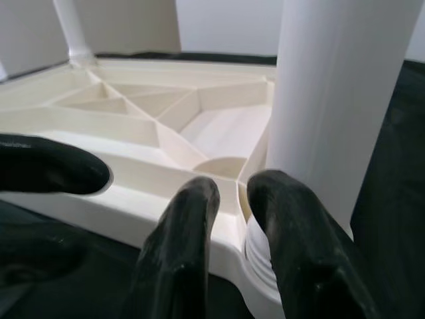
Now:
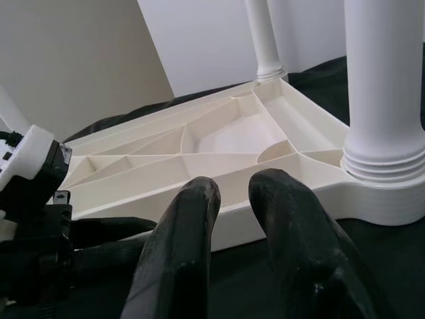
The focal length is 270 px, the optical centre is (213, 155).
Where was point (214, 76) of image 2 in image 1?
[237, 43]
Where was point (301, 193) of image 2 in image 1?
on the gripper
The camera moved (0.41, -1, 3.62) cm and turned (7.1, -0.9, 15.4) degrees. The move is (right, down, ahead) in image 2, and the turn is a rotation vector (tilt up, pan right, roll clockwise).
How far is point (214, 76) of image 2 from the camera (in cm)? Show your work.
Match in image 1: (237, 43)
Lens distortion: small
Without the rotation = (237, 43) rotated by (-7.1, 0.9, -15.4) degrees = (215, 77)
Parallax in x = 215 - 214 = 1 px, too small to triangulate
Estimated depth ≈ 63.2 cm
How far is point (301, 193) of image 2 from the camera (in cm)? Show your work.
Match in image 1: it moves with the camera, so can't triangulate
Estimated depth ≈ 7.4 cm
